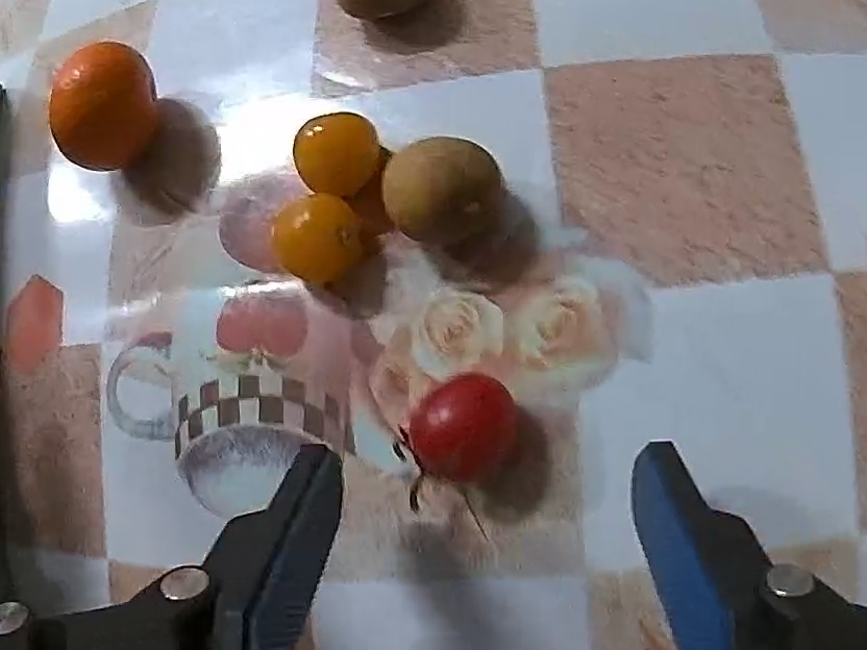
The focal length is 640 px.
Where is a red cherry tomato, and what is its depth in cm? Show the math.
Pixel: (465, 425)
Endpoints: (418, 466), (511, 396)
Apparent size = √((511 - 418)² + (466 - 396)²) = 116 px
Physical size ≈ 2.4 cm
Distance = focal length × physical size / apparent size = 640 × 2.4 / 116 = 13.2 cm
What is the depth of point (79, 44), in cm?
19.7
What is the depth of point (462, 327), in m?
0.151
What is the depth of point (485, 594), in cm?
13.5
